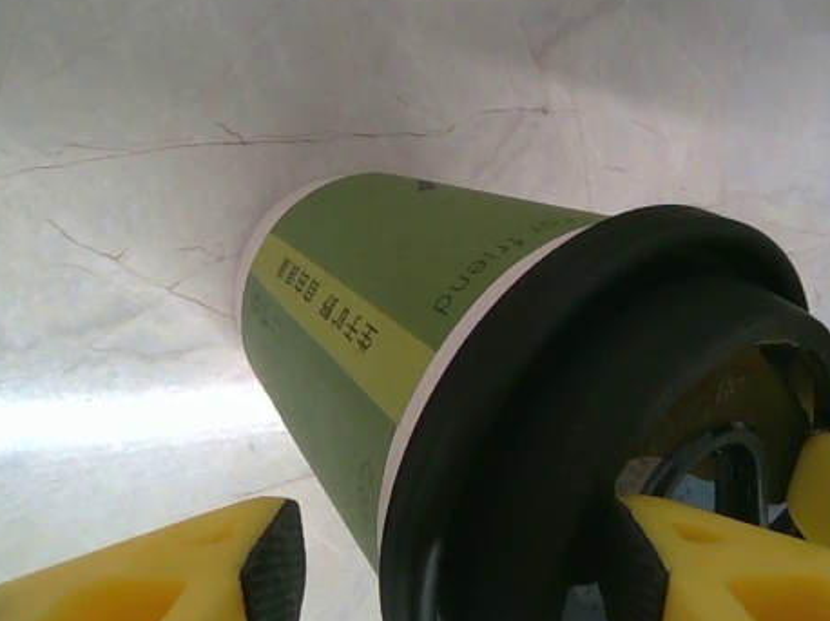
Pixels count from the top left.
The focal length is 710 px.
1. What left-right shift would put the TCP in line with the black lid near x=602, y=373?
1.9 cm to the right or so.
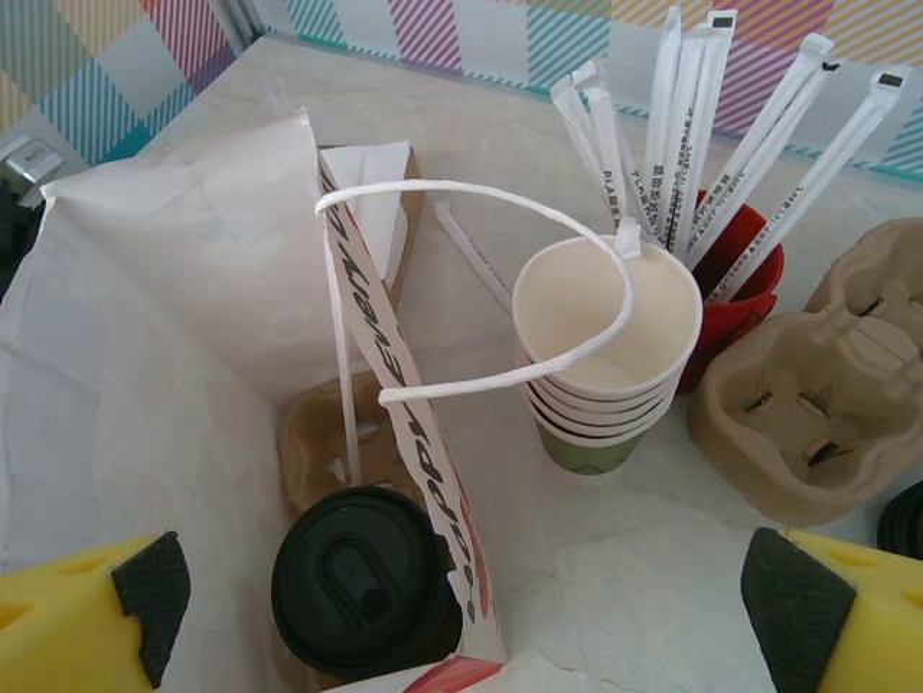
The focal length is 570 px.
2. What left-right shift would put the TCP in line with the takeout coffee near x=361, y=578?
4.7 cm to the left or so.
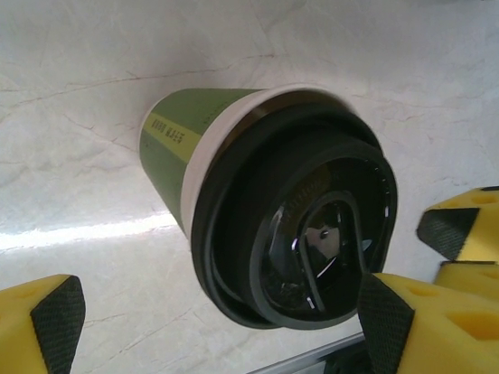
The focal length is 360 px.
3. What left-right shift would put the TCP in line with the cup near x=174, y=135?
1.9 cm to the left or so.
